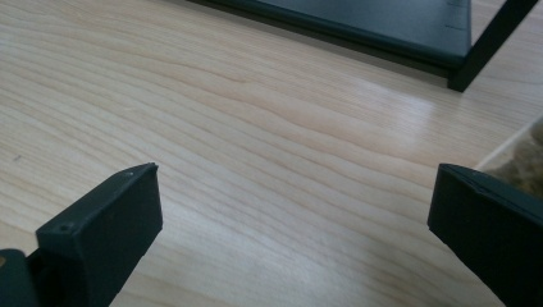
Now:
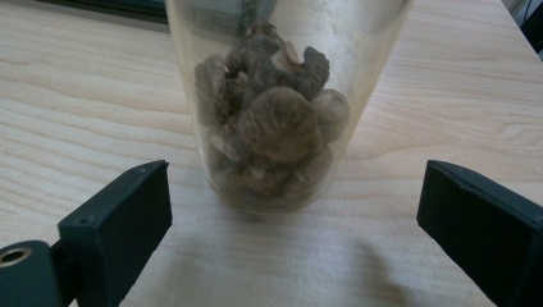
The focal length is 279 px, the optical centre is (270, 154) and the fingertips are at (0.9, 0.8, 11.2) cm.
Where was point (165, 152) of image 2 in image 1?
[419, 209]
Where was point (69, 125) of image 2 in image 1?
[309, 161]
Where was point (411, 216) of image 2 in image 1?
out of view
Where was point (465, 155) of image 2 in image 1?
out of view
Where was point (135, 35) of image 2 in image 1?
[336, 61]
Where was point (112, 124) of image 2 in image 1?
[351, 166]
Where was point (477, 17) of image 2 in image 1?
out of view
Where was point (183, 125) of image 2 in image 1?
[425, 178]
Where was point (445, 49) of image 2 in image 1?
out of view
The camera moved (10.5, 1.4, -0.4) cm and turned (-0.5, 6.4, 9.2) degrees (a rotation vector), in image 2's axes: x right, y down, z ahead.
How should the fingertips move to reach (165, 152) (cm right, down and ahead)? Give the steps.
Match in image 1: (419, 209)
Lens distortion: small
Without the rotation = (419, 209) rotated by (0.5, -6.4, -9.2) degrees = (387, 183)
Disparity in x = 387 - 165 = 222 px
Pixels from centre = 387 - 270 = 117 px
Depth = (focal length × move right - pixels from centre × move ahead) / disparity = (279 × 10.5 - 117 × (-0.4)) / 222 = (2929.5 - (-46.8)) / 222 = 2976.3 / 222 = 13.4 cm
Right of the camera = (x - centre x) × depth / focal length = (165 - 270) × 13.4 / 279 = -5.0 cm
Down from the camera = (y - centre y) × depth / focal length = (152 - 154) × 13.4 / 279 = -0.1 cm
From the fingertips = (right, down, depth) - fingertips = (-5.0, -0.1, 13.4) - (0.9, 0.8, 11.2) = (-5.9, -0.9, 2.2) cm
Between the fingers? no
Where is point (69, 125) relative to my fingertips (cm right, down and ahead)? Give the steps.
Match in image 1: (309, 161)
Lens distortion: small
Without the rotation = (309, 161) rotated by (0.5, -6.4, -9.2) degrees = (278, 155)
Disparity in x = 278 - 69 = 209 px
Pixels from centre = 278 - 270 = 8 px
Depth = (focal length × move right - pixels from centre × move ahead) / disparity = (279 × 10.5 - 8 × (-0.4)) / 209 = (2929.5 - (-3.2)) / 209 = 2932.7 / 209 = 14.0 cm
Right of the camera = (x - centre x) × depth / focal length = (69 - 270) × 14.0 / 279 = -10.1 cm
Down from the camera = (y - centre y) × depth / focal length = (125 - 154) × 14.0 / 279 = -1.5 cm
From the fingertips = (right, down, depth) - fingertips = (-10.1, -1.5, 14.0) - (0.9, 0.8, 11.2) = (-11.0, -2.3, 2.8) cm
Between the fingers? no
